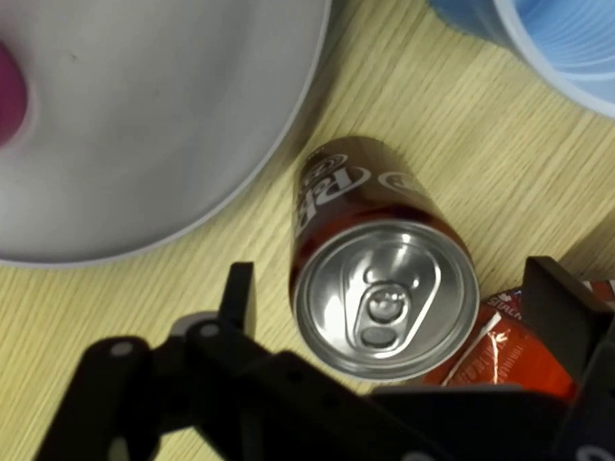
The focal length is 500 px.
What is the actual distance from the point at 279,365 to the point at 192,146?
0.157m

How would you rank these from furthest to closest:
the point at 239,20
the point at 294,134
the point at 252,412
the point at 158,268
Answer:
the point at 158,268, the point at 294,134, the point at 239,20, the point at 252,412

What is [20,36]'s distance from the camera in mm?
212

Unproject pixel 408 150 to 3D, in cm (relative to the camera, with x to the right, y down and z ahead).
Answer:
(4.7, -3.8, 23.6)

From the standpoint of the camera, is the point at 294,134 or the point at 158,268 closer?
the point at 294,134

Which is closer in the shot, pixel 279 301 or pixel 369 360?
pixel 369 360

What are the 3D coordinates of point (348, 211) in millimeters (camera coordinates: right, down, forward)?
(12, -6, 147)

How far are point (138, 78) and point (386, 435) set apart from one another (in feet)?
0.638

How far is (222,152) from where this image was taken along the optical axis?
0.231 metres

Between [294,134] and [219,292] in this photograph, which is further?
[219,292]

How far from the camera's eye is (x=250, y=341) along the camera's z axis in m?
0.112

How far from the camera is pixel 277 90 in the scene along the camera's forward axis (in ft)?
0.722

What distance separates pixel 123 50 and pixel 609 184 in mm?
234

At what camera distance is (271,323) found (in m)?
0.271

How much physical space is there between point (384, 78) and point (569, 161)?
0.320 feet

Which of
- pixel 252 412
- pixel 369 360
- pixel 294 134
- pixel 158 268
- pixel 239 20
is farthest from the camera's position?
pixel 158 268

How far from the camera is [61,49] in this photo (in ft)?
0.703

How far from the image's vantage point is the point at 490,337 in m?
0.215

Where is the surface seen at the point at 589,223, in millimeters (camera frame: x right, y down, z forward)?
(140, -4, 252)

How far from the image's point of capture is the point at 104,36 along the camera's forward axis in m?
0.213

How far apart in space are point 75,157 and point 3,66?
47mm

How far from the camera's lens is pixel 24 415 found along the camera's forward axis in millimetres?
292

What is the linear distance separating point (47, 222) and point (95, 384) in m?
0.171
